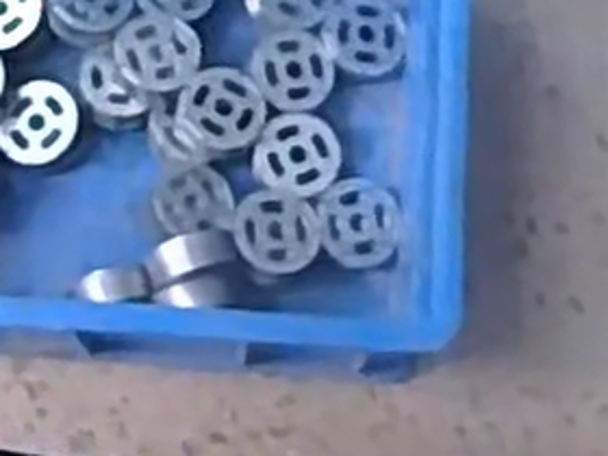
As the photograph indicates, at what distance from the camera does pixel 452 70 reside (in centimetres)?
78.5

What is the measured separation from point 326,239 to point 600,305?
6.92 inches

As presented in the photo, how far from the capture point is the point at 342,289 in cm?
90.1

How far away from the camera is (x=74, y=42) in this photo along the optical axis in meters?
0.907

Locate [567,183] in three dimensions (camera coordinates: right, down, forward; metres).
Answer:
(0.164, -0.028, 0.936)

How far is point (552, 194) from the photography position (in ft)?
3.064

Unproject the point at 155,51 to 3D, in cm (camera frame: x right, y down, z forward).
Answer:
(-9.2, -10.9, 89.4)

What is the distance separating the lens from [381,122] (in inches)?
36.25

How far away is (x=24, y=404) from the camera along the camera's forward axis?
2.946ft

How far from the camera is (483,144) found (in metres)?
0.938

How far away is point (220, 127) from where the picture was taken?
0.889 meters

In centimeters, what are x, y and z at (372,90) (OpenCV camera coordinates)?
(4.2, -8.7, 92.5)

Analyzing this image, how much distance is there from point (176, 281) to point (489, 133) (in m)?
0.229

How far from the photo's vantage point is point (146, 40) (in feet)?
2.944
